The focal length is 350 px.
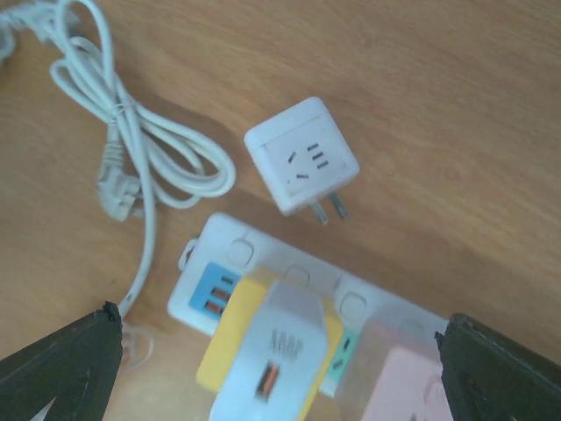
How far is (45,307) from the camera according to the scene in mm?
267

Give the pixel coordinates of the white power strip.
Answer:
[197,299]

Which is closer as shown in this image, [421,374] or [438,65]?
[421,374]

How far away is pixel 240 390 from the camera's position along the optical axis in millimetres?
120

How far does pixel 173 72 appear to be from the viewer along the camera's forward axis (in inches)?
11.03

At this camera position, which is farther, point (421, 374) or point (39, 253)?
point (39, 253)

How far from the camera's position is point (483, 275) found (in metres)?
0.26

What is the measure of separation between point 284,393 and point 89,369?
0.07m

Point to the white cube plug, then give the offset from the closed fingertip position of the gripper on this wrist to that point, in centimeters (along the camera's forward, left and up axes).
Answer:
(300, 169), offset (11.6, -1.3, 5.7)

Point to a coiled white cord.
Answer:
(132, 141)

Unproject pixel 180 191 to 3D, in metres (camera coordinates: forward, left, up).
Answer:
(0.269, 0.076, 0.013)

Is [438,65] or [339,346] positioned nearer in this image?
[339,346]

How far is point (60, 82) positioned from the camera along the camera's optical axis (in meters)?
0.26

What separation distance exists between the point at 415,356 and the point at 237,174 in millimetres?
173

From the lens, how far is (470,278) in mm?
256

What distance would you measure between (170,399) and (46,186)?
0.19 m

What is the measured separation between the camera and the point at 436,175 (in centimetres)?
26.4

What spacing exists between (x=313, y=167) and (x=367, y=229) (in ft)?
0.26

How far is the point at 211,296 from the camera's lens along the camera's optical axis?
9.17 inches

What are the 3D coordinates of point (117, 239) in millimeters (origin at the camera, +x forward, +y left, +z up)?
(270, 126, -24)

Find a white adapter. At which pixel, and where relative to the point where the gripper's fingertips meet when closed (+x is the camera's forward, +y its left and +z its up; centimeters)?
[289,352], offset (2.3, -0.3, -1.6)

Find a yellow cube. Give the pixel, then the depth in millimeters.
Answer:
(223, 343), 171 millimeters

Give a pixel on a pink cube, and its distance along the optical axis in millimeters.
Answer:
[394,369], 168 millimeters
